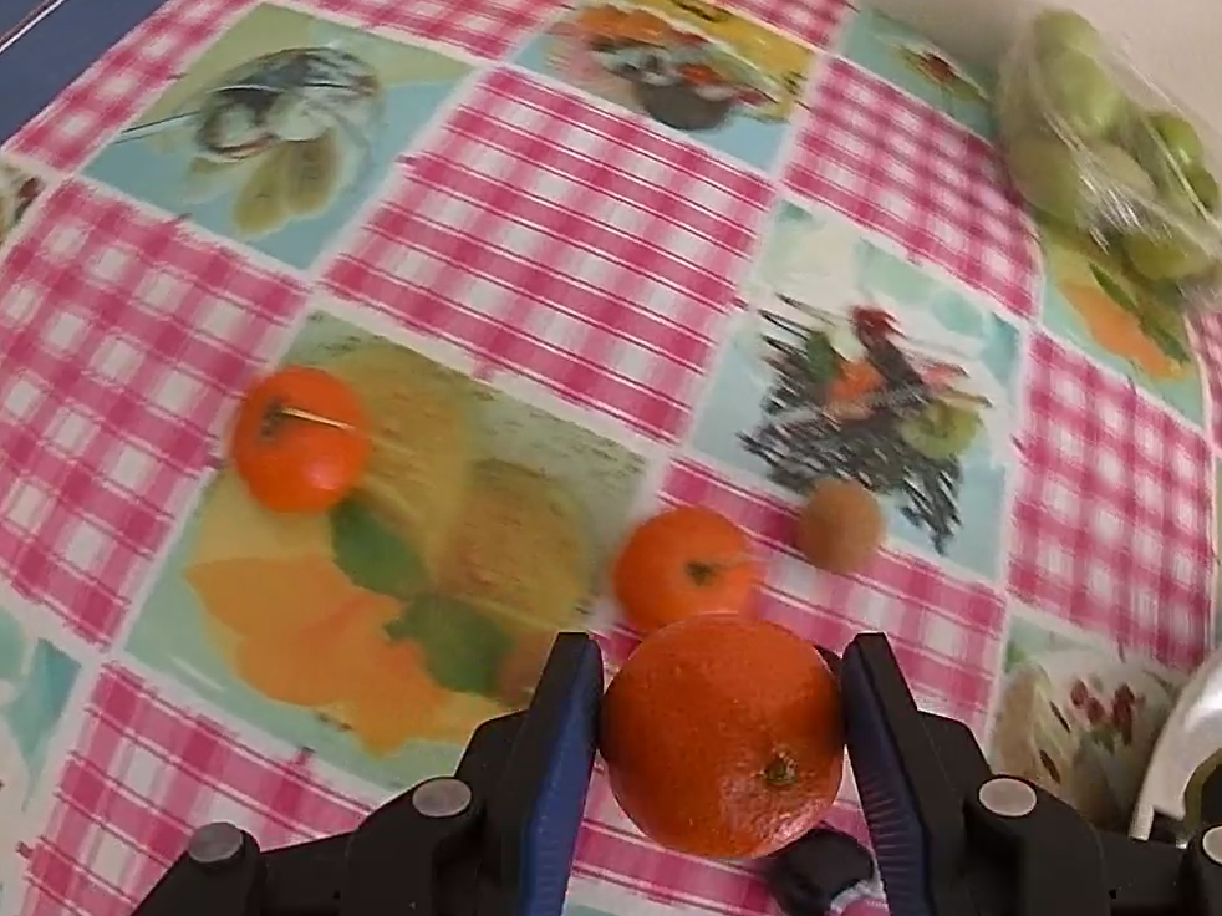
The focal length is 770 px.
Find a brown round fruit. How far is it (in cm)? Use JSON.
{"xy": [840, 523], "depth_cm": 21.6}
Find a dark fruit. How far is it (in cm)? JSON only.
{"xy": [815, 869], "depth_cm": 17.3}
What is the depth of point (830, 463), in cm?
24.7
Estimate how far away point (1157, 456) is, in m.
0.309
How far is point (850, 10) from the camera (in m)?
0.383
